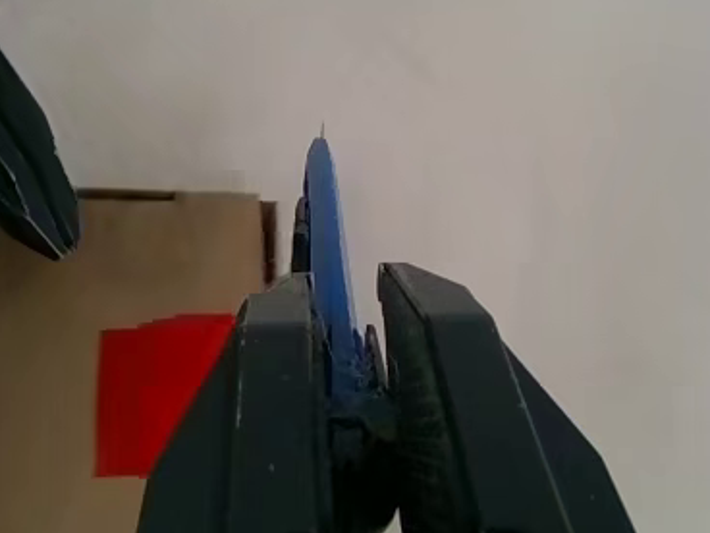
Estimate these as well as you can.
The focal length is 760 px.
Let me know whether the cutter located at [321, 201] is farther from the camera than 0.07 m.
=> Yes.
